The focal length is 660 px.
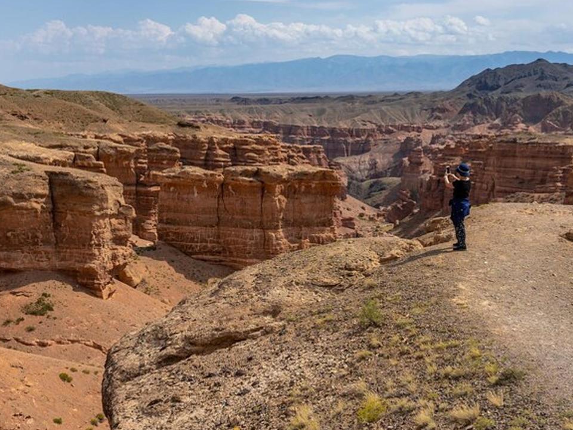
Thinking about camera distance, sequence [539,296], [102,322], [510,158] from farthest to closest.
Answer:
[510,158], [102,322], [539,296]

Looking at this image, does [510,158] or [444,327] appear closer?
[444,327]

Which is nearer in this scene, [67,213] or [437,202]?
[67,213]

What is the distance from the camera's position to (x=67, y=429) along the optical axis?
63.2 ft

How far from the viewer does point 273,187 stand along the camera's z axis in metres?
34.5

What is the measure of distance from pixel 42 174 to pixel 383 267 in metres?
17.0

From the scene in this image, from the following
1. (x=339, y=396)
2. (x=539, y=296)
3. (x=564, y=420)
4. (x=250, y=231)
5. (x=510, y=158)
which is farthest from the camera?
(x=510, y=158)

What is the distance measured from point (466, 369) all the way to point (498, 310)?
2.22 meters

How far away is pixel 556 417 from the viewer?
807 centimetres

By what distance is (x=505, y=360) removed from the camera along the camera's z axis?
9546 mm

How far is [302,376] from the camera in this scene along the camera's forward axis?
11.0 metres

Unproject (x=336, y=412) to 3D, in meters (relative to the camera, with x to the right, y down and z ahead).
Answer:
(0.74, 2.89, 9.66)

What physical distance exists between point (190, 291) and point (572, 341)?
948 inches

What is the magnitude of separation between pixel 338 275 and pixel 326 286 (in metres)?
0.50

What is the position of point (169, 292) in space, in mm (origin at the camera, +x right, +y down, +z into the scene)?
(-5617, 3708, 31950)

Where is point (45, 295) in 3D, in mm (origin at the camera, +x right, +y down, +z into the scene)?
(-9146, 3076, 25462)

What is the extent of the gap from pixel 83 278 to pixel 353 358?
734 inches

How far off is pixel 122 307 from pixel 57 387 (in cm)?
685

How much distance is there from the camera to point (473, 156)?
7195 centimetres

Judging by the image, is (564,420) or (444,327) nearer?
(564,420)

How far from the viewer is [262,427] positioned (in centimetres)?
996

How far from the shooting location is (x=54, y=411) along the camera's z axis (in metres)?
19.7

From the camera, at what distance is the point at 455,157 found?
75.7 metres
